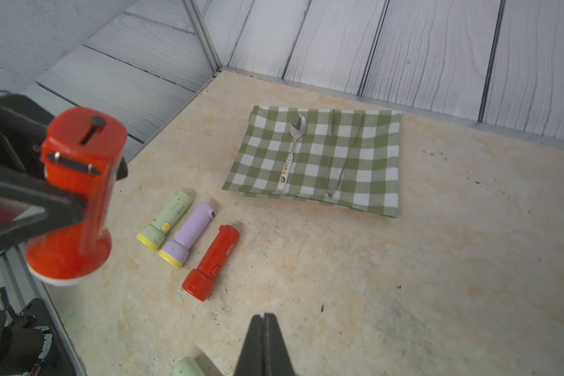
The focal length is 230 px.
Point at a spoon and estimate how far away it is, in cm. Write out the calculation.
Pixel: (299, 125)
Opposite edges: (277, 183), (303, 115)
Size in the image = √((303 - 277)² + (183 - 115)²) = 73 px
Real size ≈ 15.1 cm
Distance from the camera = focal length · real size / size in the image = 230 · 15.1 / 73 = 47.6 cm
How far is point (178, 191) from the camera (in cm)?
50.7
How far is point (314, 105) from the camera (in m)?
0.53
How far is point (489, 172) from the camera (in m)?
0.36
